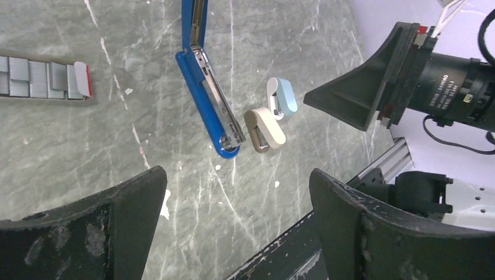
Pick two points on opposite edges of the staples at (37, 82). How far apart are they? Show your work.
Actual size ≈ 3.5 cm
Opposite edges: (37, 61), (38, 97)
Size in pixels = √((38 − 37)² + (97 − 61)²) = 36 px
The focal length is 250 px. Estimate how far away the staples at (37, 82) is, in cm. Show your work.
Distance from the camera = focal length × actual size / size in pixels = 250 × 3.5 / 36 = 24.3 cm
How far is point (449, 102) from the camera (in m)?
0.23
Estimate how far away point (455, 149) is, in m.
0.61
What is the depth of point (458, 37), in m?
0.54
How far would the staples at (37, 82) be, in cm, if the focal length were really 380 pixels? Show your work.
Distance from the camera = focal length × actual size / size in pixels = 380 × 3.5 / 36 = 36.9 cm
